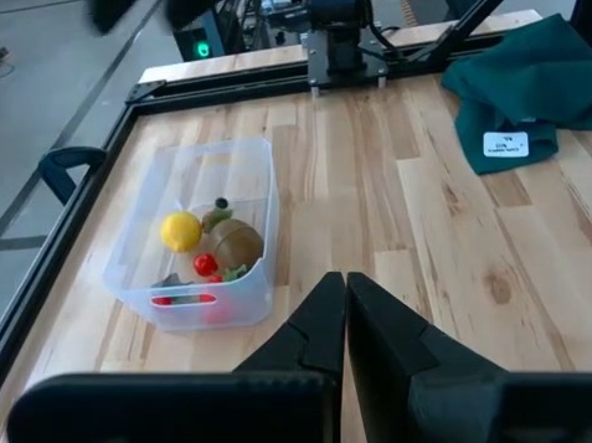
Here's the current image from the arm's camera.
The span of the yellow lemon from edge to edge is 44 millimeters.
The picture puts the brown fruit at a depth of 402 millimeters.
